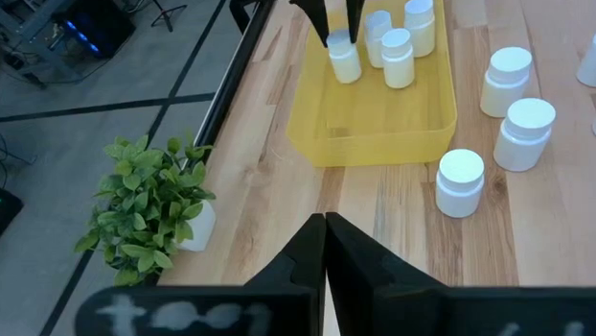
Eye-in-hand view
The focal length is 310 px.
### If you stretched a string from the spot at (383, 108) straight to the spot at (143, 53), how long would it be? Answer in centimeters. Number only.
270.7

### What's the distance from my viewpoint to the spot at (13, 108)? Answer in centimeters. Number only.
285.3

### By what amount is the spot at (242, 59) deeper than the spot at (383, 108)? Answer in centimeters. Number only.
16.9

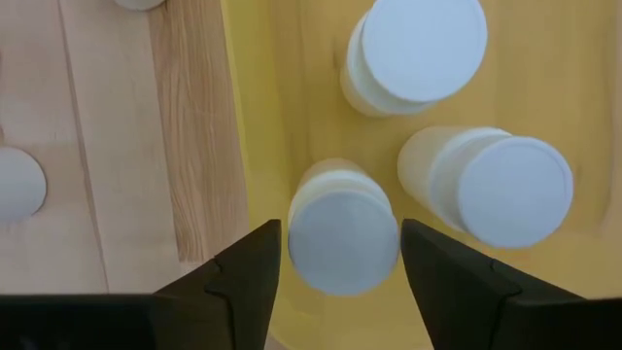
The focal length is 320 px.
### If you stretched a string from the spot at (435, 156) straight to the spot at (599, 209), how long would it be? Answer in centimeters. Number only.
12.3

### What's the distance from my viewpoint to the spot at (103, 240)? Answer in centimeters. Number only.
17.7

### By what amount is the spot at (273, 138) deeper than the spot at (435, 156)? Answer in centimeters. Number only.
4.6

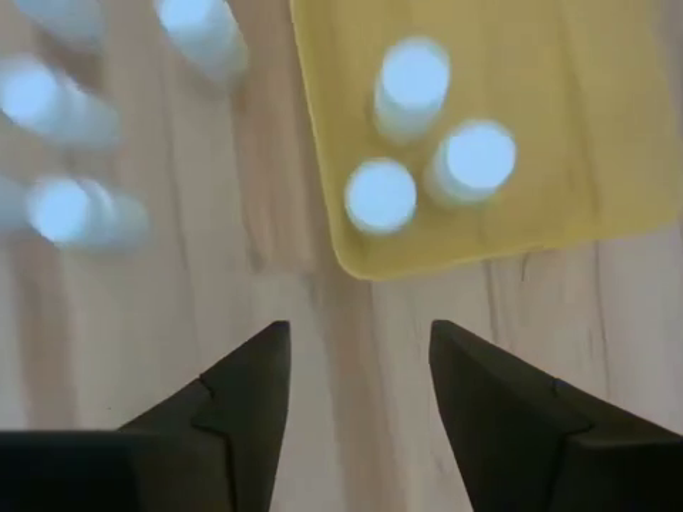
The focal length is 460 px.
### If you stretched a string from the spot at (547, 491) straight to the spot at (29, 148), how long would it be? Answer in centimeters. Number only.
37.8

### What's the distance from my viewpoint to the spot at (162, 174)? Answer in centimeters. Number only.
31.8

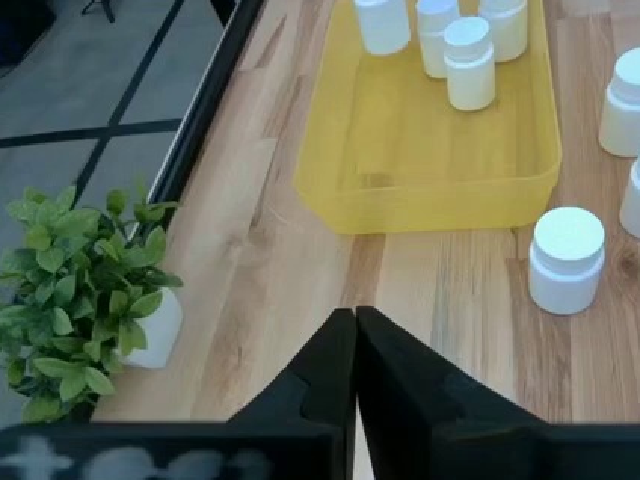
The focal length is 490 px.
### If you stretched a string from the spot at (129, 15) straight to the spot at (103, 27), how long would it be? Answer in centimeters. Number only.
15.8

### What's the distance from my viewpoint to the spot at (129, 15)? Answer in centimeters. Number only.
256.4

